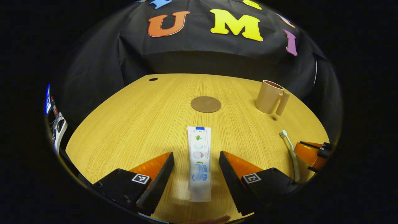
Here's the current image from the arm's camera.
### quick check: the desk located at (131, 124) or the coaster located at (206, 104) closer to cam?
desk

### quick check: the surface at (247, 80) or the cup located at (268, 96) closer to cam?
cup located at (268, 96)

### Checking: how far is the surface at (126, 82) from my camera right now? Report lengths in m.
0.549

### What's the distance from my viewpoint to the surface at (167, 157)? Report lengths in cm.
12.2

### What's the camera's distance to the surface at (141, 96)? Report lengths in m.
0.321

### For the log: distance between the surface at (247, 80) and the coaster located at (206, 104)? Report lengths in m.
0.466

